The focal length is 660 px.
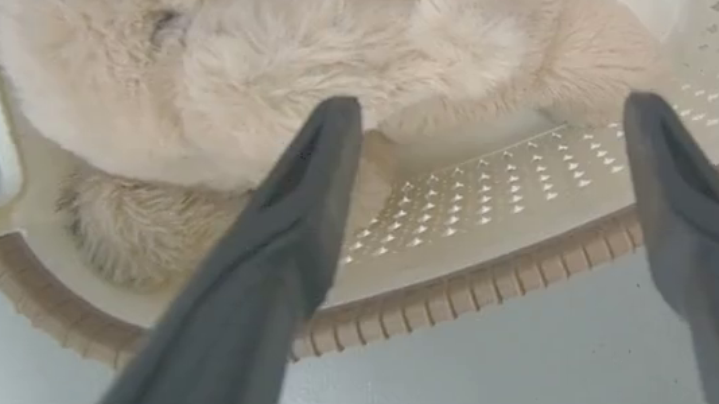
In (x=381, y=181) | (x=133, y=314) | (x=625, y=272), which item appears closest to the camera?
(x=133, y=314)

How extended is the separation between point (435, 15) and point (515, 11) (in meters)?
0.024

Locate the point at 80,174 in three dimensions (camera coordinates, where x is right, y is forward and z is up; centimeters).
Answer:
(-9.1, 24.7, 1.1)

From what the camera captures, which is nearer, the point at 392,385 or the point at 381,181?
the point at 381,181

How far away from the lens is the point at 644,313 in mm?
328

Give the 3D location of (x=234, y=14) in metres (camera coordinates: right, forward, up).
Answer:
(-0.036, 0.193, 0.053)

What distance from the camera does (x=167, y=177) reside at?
0.231 metres

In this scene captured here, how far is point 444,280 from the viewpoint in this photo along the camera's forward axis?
0.193m

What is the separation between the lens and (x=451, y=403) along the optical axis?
0.361 metres

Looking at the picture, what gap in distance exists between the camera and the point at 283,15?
19.0 cm

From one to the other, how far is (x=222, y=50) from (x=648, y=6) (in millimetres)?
212

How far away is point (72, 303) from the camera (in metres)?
0.220

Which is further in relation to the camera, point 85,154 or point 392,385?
point 392,385

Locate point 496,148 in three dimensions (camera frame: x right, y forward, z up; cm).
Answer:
(6.5, 32.2, 2.5)

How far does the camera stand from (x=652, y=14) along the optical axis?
296 millimetres

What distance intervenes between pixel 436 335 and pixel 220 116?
0.652 feet

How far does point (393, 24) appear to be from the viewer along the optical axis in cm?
19.1

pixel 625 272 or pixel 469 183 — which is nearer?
pixel 469 183

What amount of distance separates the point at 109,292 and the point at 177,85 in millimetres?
68

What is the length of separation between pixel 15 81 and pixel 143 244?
63mm

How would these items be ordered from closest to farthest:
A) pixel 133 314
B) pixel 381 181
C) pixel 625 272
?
pixel 133 314, pixel 381 181, pixel 625 272

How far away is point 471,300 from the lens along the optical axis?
187 millimetres

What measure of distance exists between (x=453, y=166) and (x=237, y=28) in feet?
0.513
